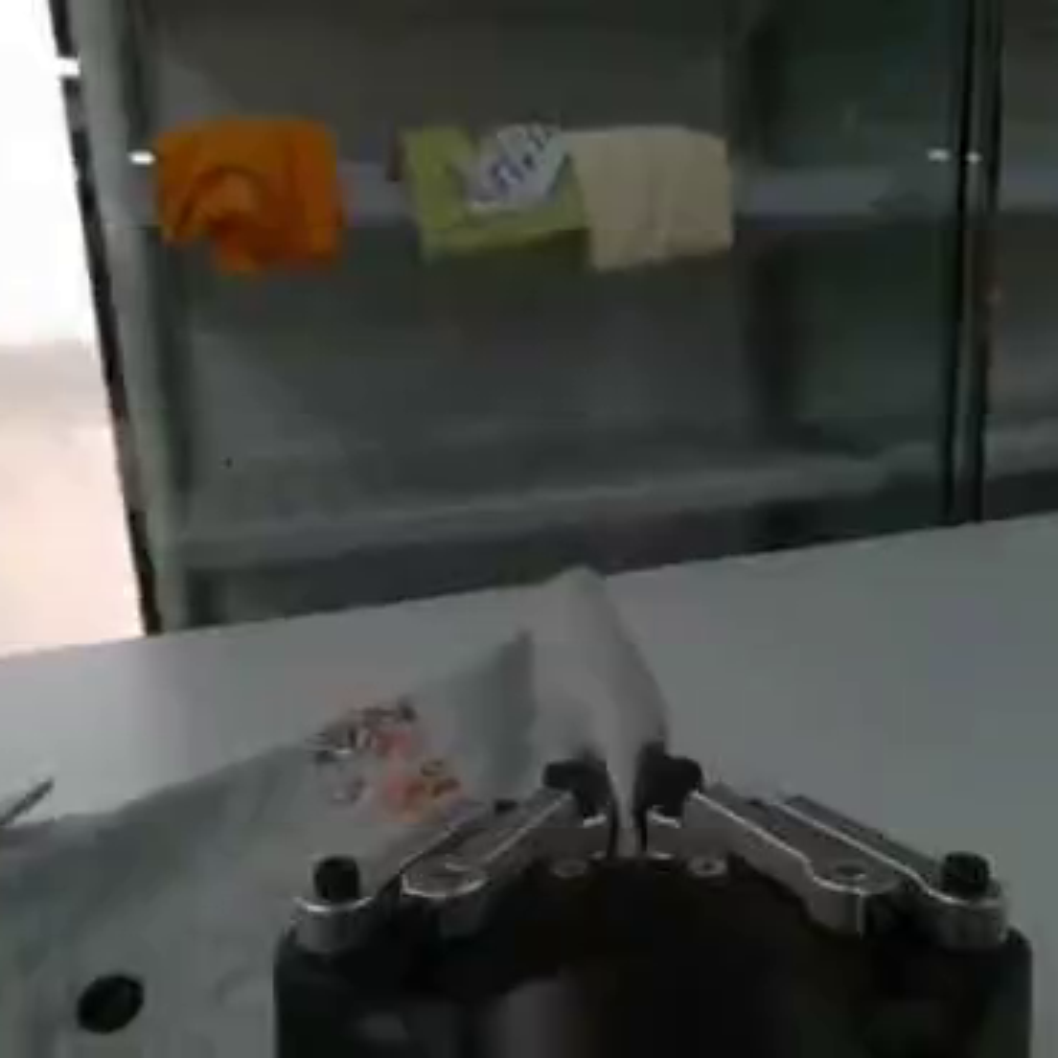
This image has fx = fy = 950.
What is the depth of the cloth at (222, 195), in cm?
94.5
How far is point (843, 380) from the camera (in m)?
1.392
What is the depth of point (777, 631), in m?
0.491
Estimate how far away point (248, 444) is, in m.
1.385
